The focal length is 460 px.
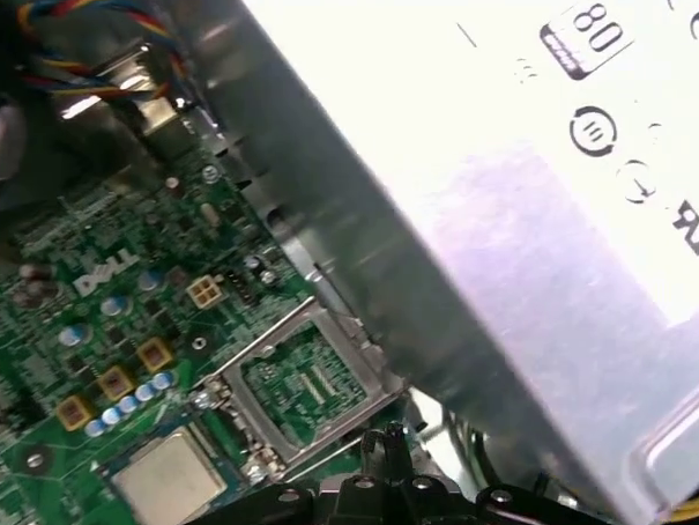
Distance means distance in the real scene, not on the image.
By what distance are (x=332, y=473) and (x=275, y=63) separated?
16.3 centimetres

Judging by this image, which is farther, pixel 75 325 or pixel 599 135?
pixel 75 325

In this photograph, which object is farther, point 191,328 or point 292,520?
point 191,328

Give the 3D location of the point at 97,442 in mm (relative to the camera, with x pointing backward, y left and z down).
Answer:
(-178, 99, 71)

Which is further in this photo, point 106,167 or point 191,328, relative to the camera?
point 191,328

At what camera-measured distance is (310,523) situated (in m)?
0.099

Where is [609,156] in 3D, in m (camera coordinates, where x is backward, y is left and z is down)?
(-0.056, -0.032, -0.013)

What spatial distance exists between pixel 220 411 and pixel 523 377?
0.154 m

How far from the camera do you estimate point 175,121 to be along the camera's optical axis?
0.173 meters

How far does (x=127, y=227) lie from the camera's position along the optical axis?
191mm

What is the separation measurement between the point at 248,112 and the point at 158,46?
77mm

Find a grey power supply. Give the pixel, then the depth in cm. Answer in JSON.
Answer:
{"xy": [507, 219], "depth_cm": 5.4}

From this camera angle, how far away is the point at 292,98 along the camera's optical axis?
0.210ft

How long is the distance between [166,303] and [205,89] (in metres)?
0.086

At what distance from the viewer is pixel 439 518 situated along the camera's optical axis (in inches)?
3.63

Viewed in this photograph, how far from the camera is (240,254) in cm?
19.2

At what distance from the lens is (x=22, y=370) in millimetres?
180

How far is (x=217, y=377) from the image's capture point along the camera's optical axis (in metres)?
0.179
